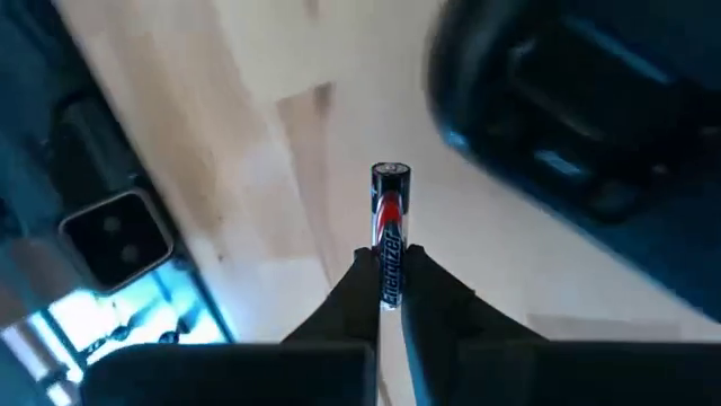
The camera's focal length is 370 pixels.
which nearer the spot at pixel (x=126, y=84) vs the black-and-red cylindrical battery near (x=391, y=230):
The black-and-red cylindrical battery near (x=391, y=230)
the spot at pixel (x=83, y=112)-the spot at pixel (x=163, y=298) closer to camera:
The spot at pixel (x=83, y=112)
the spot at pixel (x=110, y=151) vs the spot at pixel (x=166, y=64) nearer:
The spot at pixel (x=166, y=64)
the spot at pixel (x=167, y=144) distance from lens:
189mm
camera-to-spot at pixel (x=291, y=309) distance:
201mm
